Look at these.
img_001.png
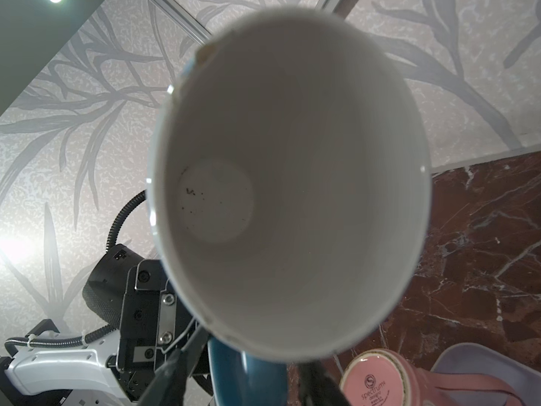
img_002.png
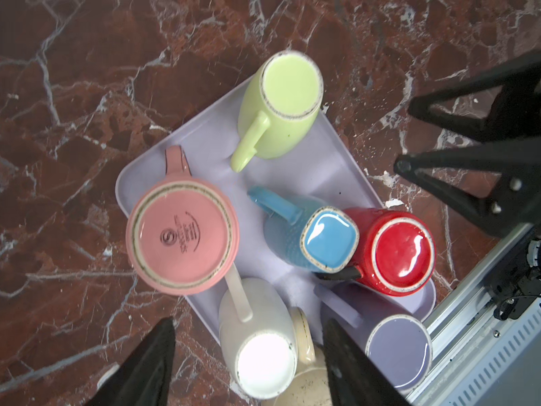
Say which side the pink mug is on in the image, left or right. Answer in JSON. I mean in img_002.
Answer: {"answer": "left"}
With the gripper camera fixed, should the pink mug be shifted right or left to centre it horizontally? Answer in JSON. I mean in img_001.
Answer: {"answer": "left"}
